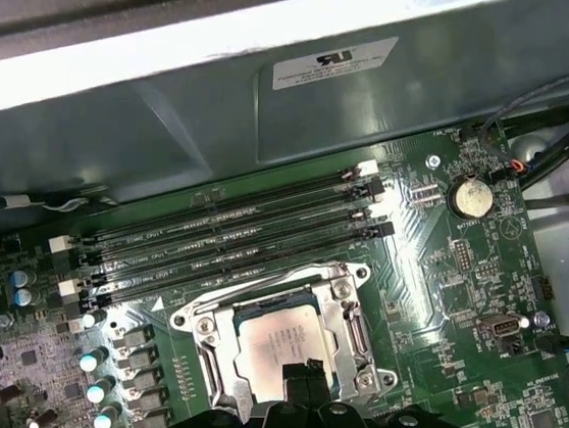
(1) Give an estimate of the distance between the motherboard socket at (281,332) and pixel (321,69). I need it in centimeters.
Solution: Around 13.2 centimeters
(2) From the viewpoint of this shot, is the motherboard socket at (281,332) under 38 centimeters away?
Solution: Yes
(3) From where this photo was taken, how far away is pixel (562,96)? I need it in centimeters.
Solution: Around 22.3 centimeters
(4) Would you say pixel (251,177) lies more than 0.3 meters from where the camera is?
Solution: No
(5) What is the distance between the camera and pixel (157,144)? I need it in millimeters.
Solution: Around 130 millimeters
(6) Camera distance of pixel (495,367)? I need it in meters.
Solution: Around 0.209 meters
